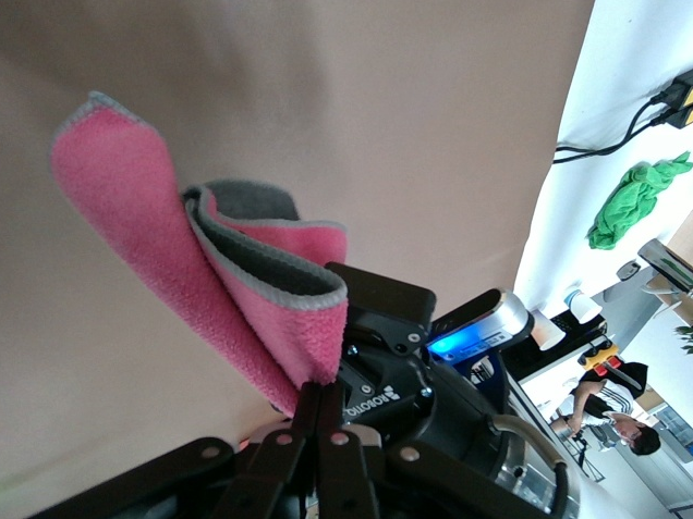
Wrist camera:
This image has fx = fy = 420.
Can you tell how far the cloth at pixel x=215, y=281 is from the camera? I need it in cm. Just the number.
17
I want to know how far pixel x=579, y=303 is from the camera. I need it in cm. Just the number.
113
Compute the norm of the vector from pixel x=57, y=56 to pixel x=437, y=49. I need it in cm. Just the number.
32
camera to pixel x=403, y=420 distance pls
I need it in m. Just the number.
0.24
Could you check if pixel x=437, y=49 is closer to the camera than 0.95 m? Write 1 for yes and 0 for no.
1
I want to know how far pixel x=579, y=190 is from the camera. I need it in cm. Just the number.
75
